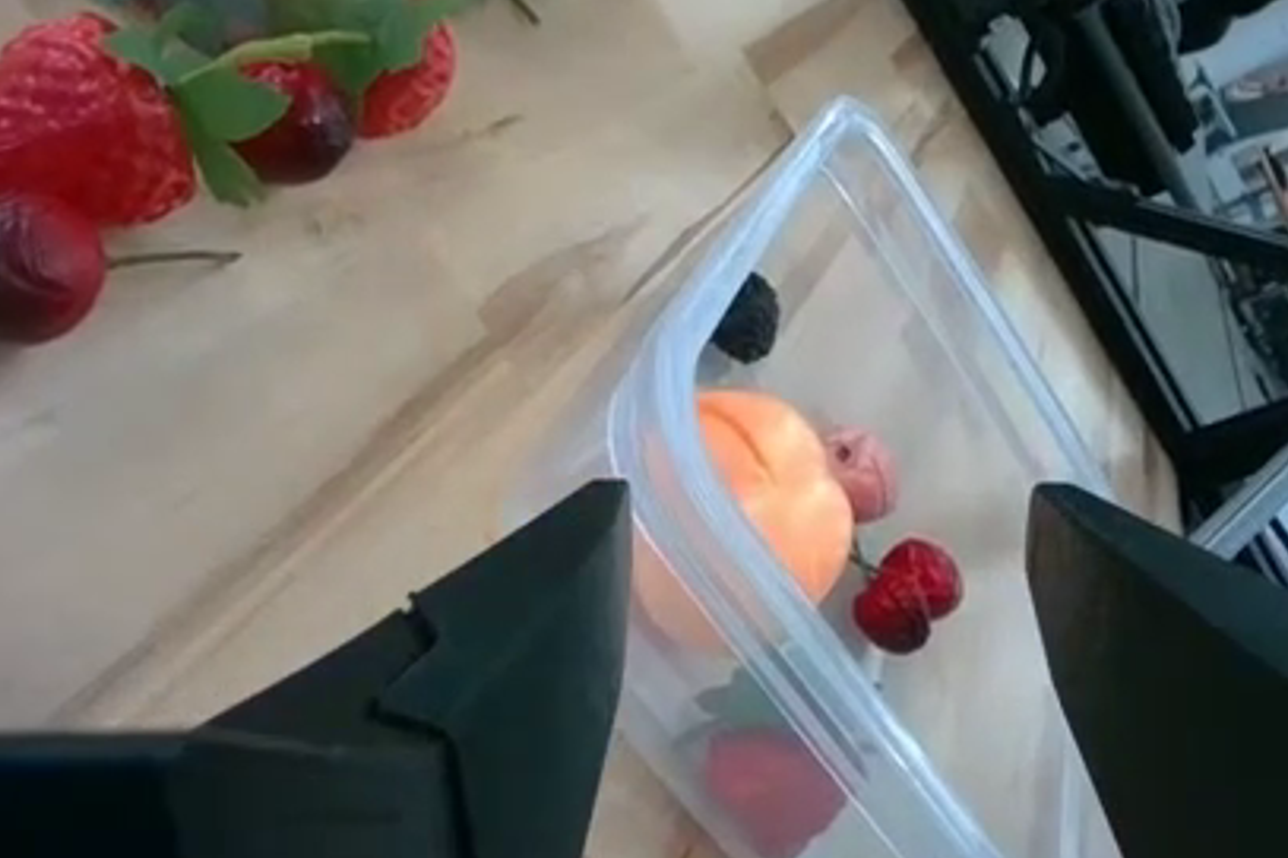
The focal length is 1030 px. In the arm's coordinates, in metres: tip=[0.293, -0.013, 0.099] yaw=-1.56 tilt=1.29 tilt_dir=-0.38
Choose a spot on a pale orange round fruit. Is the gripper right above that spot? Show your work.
Pale orange round fruit: at (764, 444)
Going straight down, the gripper lands at: (269, 748)
Gap right in the image ≈ 0.062 m
Gap up in the image ≈ 0.073 m
Image right, in the arm's axes = (cos(yaw), sin(yaw)) = (cos(-1.56), sin(-1.56)) = (0.011, -1.000)
Image up, in the arm's axes = (-sin(yaw), cos(yaw)) = (1.000, 0.011)
Move = gap right * image right + gap up * image up = 0.062 * (0.011, -1.000) + 0.073 * (1.000, 0.011) = (0.074, -0.061) m
New position = tip + move = (0.293, -0.013) + (0.074, -0.061) = (0.367, -0.074) m
Distance to move = sqrt(0.074^2 + (-0.061)^2) = 0.096 m
Lined up (within 0.02 m)? 0.096 >= 0.02, so no
